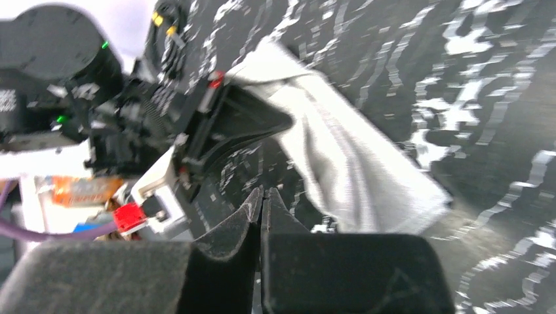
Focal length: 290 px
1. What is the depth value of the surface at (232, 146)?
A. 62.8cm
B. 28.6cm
B.
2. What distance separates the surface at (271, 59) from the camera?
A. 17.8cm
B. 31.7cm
B.
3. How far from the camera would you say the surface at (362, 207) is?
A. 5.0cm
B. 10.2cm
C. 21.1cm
C.
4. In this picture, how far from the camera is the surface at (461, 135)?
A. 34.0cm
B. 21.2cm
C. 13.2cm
B.
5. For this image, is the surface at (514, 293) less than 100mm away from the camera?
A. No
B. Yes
A.
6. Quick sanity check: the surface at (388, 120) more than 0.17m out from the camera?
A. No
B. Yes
B.
